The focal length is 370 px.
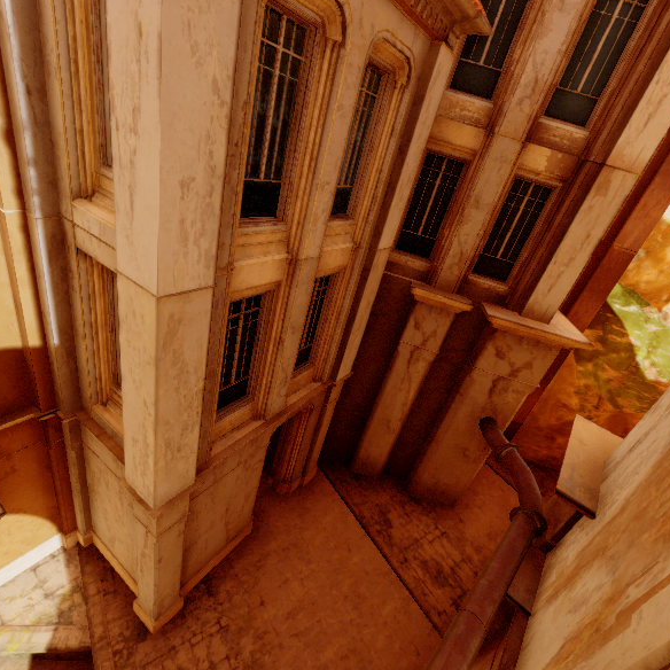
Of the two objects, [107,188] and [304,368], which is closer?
[107,188]

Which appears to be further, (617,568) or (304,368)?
(304,368)

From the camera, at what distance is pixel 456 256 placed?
975 centimetres

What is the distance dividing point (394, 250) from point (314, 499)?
8423mm

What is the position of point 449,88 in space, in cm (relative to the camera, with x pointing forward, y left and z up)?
(845, -261, 561)

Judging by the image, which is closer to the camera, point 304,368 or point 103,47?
point 103,47

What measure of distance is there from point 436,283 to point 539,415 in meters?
9.59

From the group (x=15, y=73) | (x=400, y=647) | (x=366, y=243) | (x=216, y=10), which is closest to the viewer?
(x=216, y=10)

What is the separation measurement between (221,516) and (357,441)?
19.2 feet

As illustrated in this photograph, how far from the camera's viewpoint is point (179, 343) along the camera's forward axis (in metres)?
4.76

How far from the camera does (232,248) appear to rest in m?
5.05

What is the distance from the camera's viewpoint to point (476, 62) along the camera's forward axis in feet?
27.1

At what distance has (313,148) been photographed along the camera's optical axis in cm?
566

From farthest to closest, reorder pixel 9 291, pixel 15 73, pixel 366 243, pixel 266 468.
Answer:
pixel 266 468 > pixel 366 243 > pixel 9 291 > pixel 15 73

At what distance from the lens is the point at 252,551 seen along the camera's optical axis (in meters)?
10.3

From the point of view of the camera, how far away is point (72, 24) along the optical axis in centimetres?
434

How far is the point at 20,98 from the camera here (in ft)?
15.2

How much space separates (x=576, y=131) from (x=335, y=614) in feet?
43.0

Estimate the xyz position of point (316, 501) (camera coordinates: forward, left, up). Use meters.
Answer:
(12.15, 0.63, -5.57)

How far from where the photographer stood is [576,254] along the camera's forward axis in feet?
29.8

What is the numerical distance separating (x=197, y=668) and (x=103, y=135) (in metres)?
10.3

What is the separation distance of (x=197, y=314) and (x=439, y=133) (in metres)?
7.34

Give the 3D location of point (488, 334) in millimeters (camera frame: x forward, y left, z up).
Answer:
(10307, -4308, 7)
